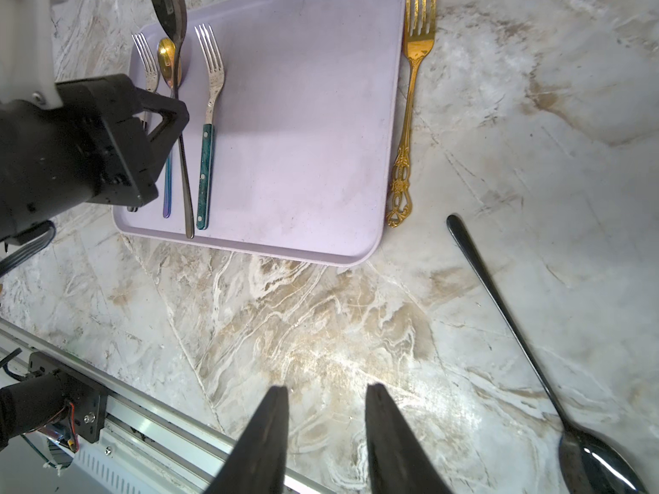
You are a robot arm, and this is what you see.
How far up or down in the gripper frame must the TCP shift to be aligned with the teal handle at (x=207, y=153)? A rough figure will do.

up: 0.02 m

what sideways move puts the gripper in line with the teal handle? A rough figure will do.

left: 0.14 m

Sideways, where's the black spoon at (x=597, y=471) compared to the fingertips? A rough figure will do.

right: 0.16 m

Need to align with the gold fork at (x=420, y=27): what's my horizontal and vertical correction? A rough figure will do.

right: 0.08 m / up: 0.13 m

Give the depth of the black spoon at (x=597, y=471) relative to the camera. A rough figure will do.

~0.17 m

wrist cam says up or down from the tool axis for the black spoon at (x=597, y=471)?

down

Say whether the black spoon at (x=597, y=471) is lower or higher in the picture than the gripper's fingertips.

lower

